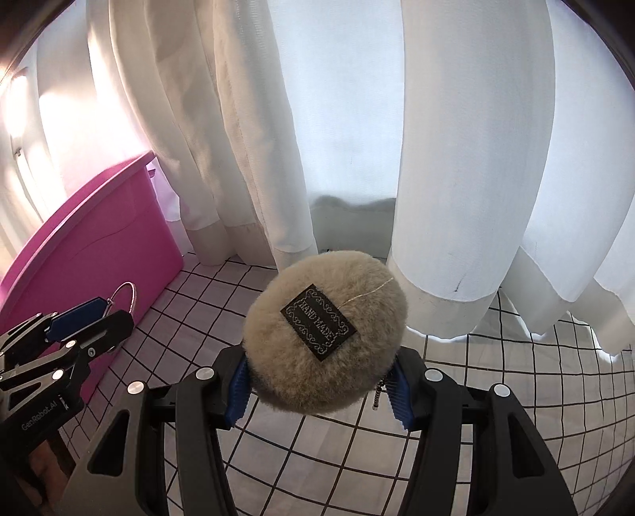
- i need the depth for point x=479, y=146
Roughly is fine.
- 10 cm
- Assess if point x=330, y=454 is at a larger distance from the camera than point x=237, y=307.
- no
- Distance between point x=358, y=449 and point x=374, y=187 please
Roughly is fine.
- 26 cm
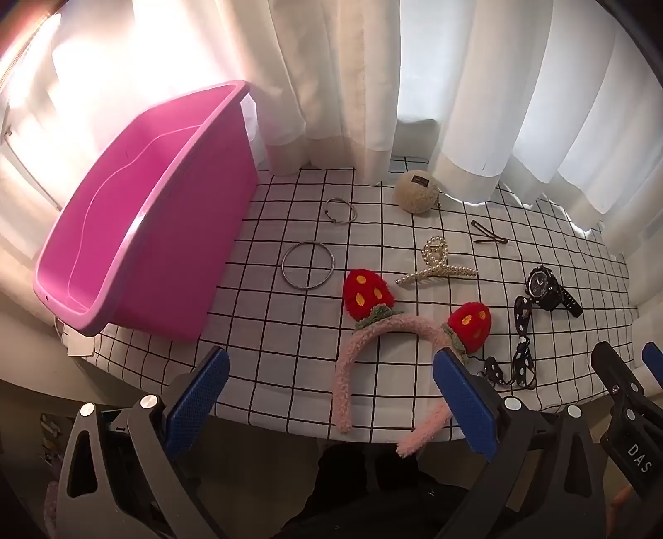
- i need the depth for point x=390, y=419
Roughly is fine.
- 25 cm
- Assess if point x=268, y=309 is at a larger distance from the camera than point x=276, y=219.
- no
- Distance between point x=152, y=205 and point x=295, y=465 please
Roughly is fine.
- 101 cm
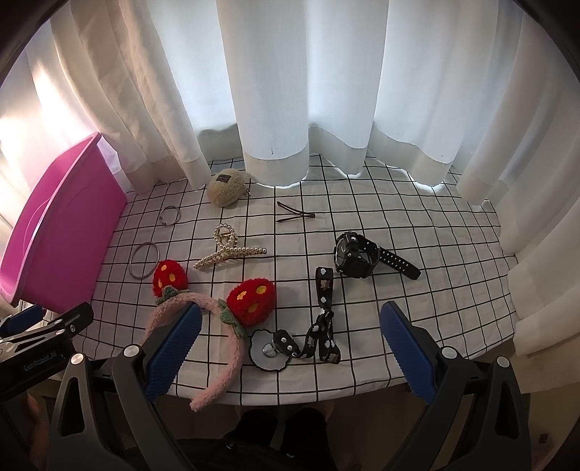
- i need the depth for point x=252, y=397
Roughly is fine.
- 23 cm
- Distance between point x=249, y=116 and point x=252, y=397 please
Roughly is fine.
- 38 cm
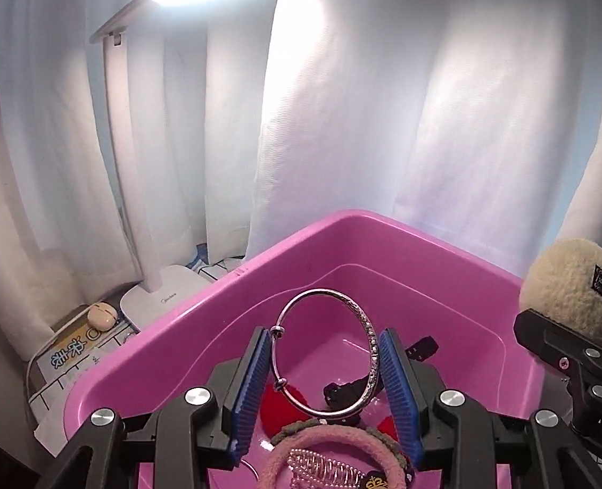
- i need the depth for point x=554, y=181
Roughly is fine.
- 22 cm
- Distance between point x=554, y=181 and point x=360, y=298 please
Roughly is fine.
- 26 cm
